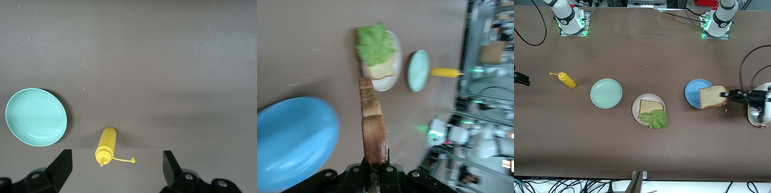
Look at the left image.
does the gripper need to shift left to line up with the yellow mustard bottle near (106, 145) Yes
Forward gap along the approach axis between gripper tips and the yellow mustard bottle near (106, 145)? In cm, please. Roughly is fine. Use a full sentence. In the pointing direction, the distance still to close between the jaws and the yellow mustard bottle near (106, 145) is 22cm.
